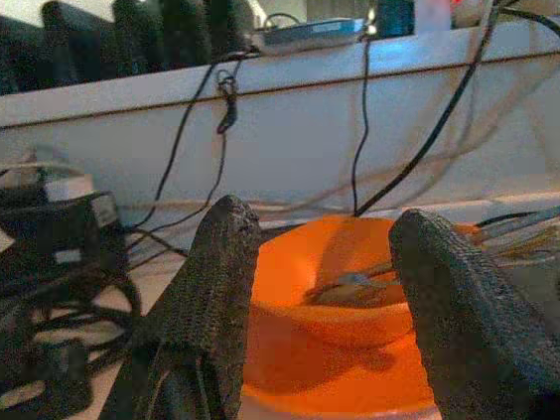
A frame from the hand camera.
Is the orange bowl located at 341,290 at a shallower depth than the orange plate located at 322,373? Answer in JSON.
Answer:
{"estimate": false}
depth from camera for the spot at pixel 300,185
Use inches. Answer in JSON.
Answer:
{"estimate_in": 19.5}
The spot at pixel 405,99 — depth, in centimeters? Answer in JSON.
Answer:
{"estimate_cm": 45.1}
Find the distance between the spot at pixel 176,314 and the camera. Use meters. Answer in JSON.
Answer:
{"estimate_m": 0.067}
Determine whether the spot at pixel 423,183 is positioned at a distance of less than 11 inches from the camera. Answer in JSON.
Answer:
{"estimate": false}
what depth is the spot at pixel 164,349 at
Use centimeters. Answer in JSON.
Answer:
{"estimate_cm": 6.2}
